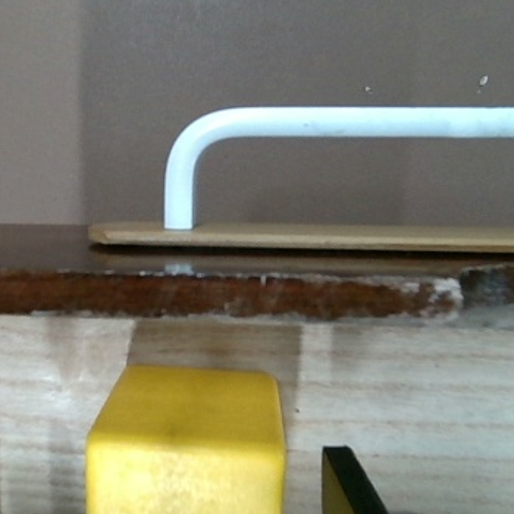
The gripper needs to line up with the yellow block located at 185,485; what side-to-side move does that take? In cm, please. Answer: Looks like 0.9cm right.
